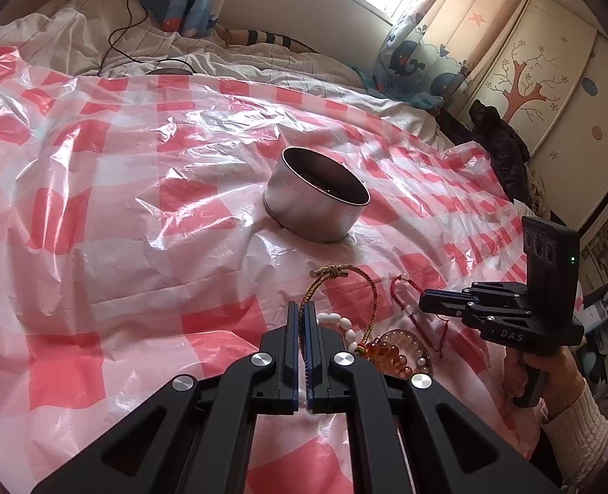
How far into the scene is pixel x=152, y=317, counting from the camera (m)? 0.128 metres
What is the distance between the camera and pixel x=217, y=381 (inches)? 2.8 inches
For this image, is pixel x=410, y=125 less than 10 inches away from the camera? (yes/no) no
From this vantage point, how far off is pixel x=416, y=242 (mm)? 307 millimetres
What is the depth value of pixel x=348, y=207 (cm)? 21.4 centimetres
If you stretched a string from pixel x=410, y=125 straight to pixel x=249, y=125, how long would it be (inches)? 27.5 inches
